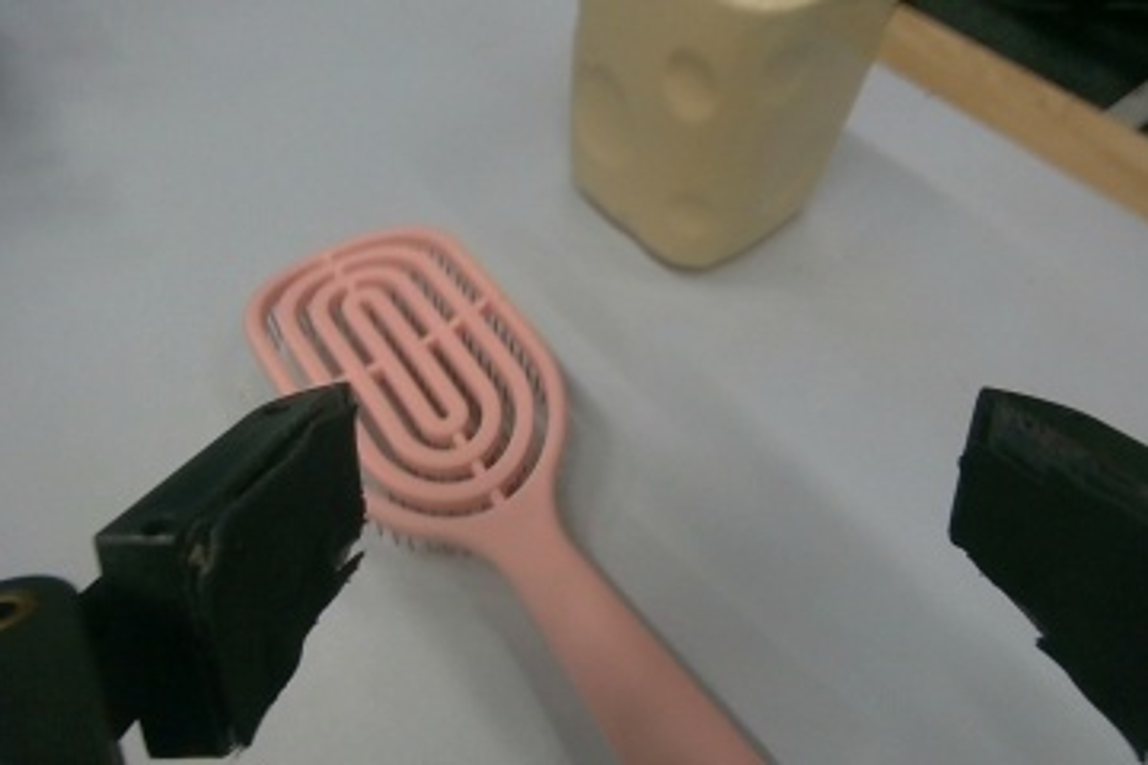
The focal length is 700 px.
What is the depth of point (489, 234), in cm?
27.9
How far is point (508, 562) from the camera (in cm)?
18.7
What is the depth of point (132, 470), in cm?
21.8
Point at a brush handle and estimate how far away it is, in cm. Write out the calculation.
Pixel: (664, 725)
Edges: (582, 693), (651, 632)
Size in pixels = √((651 - 582)² + (693 - 632)²) = 92 px
Real size ≈ 2.3 cm
Depth = focal length × real size / size in pixels = 700 × 2.3 / 92 = 17.5 cm
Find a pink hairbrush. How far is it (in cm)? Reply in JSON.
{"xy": [387, 317], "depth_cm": 21.6}
